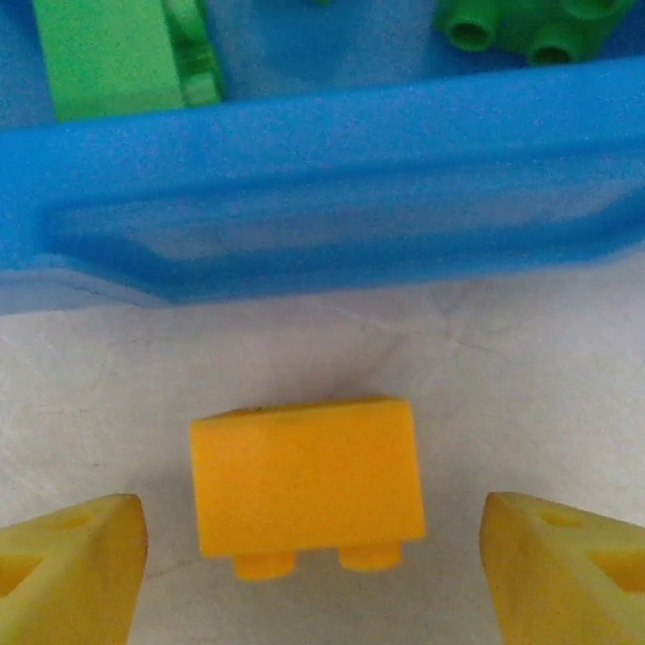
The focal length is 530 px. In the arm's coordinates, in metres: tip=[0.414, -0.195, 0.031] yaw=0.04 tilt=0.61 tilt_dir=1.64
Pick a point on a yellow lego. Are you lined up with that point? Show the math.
Yellow lego: pixel (296, 477)
Going straight down, the gripper lands at: (312, 524)
Gap right in the picture ≈ -0.003 m
Gap up in the picture ≈ 0.011 m
Picture right, in the arm's axes = (cos(yaw), sin(yaw)) = (cos(0.04), sin(0.04)) = (0.999, 0.040)
Picture up, in the arm's axes = (-sin(yaw), cos(yaw)) = (-0.040, 0.999)
Move = gap right * picture right + gap up * picture up = -0.003 * (0.999, 0.040) + 0.011 * (-0.040, 0.999) = (-0.003, 0.011) m
Goal = tip + move = (0.414, -0.195) + (-0.003, 0.011) = (0.411, -0.184) m
Length of the move = sqrt((-0.003)^2 + 0.011^2) = 0.011 m
Lined up (within 0.02 m)? 0.011 < 0.02, so yes
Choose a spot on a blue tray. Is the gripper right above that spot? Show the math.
Blue tray: pixel (374, 153)
Going straight down, the gripper lands at: (312, 524)
Gap right in the picture ≈ 0.006 m
Gap up in the picture ≈ 0.045 m
Picture right, in the arm's axes = (cos(yaw), sin(yaw)) = (cos(0.04), sin(0.04)) = (0.999, 0.040)
Picture up, in the arm's axes = (-sin(yaw), cos(yaw)) = (-0.040, 0.999)
Move = gap right * picture right + gap up * picture up = 0.006 * (0.999, 0.040) + 0.045 * (-0.040, 0.999) = (0.004, 0.045) m
Goal = tip + move = (0.414, -0.195) + (0.004, 0.045) = (0.418, -0.150) m
Length of the move = sqrt(0.004^2 + 0.045^2) = 0.045 m
Lined up (within 0.02 m)? 0.045 >= 0.02, so no
